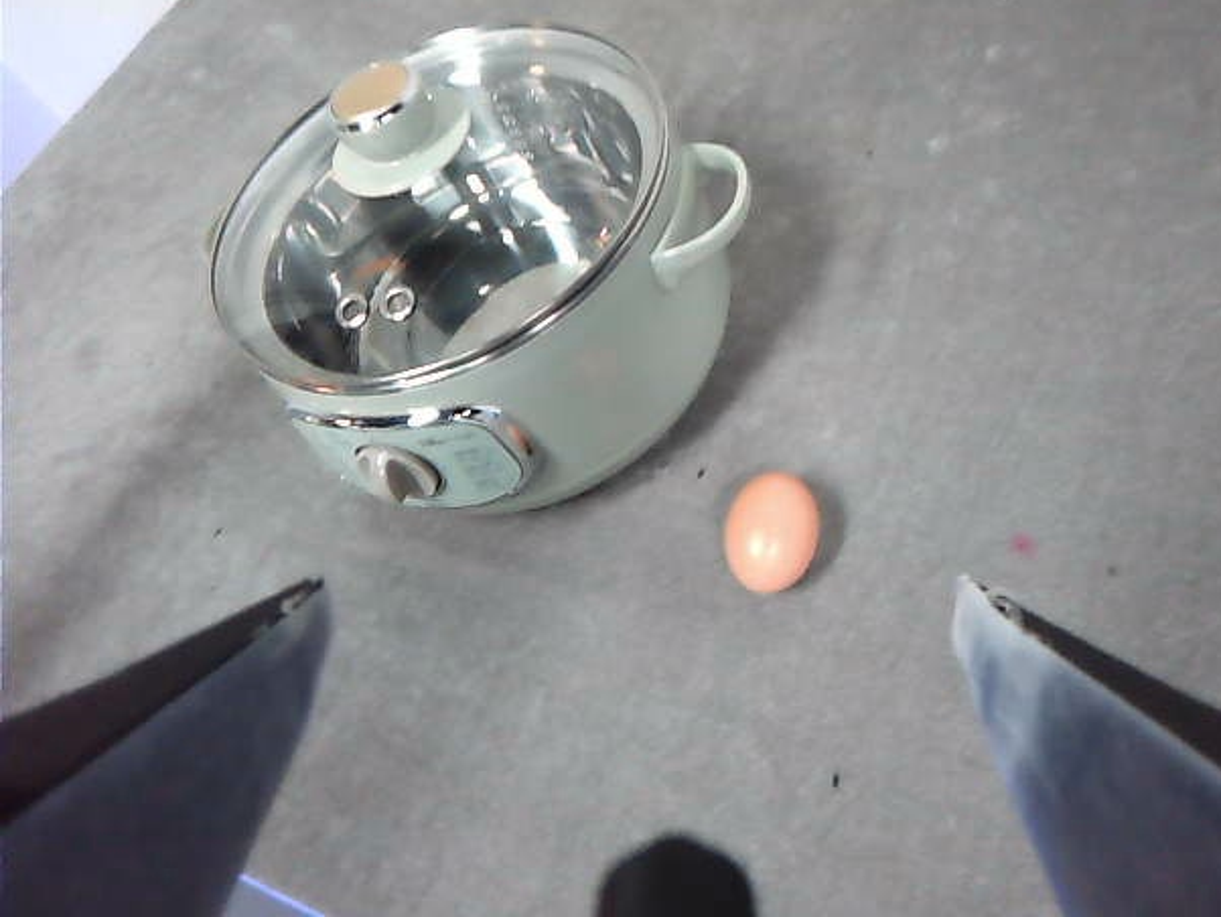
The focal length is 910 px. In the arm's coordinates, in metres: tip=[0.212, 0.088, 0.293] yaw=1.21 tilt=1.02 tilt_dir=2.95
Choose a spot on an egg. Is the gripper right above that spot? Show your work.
Egg: at (769, 532)
Spot straight below the gripper: (851, 911)
Error right in the picture: about -0.014 m
Error up in the picture: about 0.143 m
Picture right, in the arm's axes = (cos(yaw), sin(yaw)) = (cos(1.21), sin(1.21)) = (0.353, 0.936)
Picture up, in the arm's axes = (-sin(yaw), cos(yaw)) = (-0.936, 0.353)
Move = error right * picture right + error up * picture up = -0.014 * (0.353, 0.936) + 0.143 * (-0.936, 0.353) = (-0.139, 0.037) m
Goal = tip + move = (0.212, 0.088) + (-0.139, 0.037) = (0.073, 0.125) m
Distance to move = sqrt((-0.139)^2 + 0.037^2) = 0.144 m
Lined up (within 0.02 m)? 0.144 >= 0.02, so no
